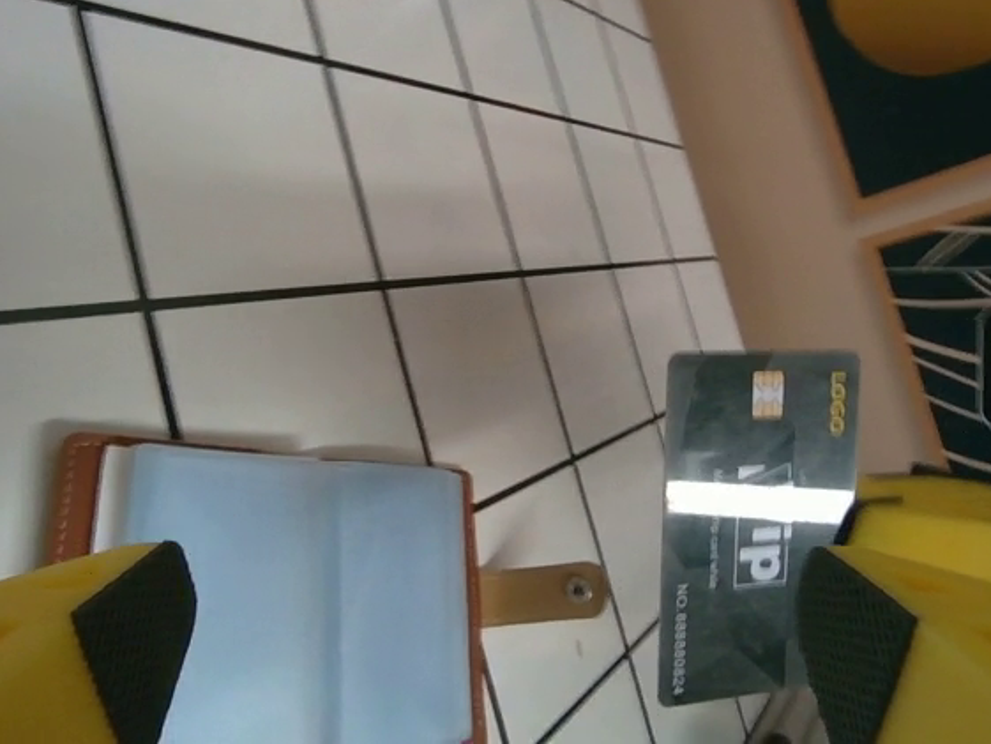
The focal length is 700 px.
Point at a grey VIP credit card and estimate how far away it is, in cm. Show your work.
Position in the image: (760, 469)
Opposite edges: (754, 692), (763, 353)
Apparent span = √((763 - 754)² + (692 - 353)²) = 339 px
Actual span ≈ 8.4 cm
Depth = focal length · actual span / apparent span = 700 · 8.4 / 339 = 17.3 cm
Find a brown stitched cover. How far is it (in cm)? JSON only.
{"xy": [82, 453], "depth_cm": 18.6}
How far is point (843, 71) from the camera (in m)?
0.581
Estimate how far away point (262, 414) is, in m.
0.231
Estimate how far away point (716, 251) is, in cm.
60.5
